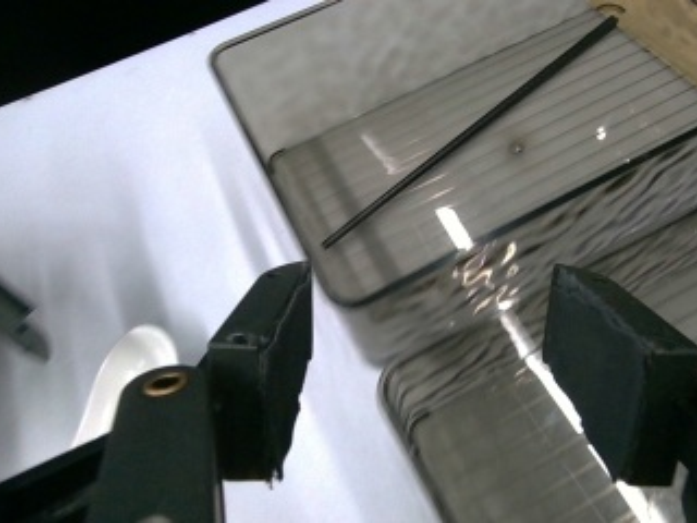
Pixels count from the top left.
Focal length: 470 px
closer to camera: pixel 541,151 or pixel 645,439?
pixel 645,439
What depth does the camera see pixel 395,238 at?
25.0 cm
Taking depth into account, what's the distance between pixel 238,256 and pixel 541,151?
17.8 cm
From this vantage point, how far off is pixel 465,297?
18.4 cm
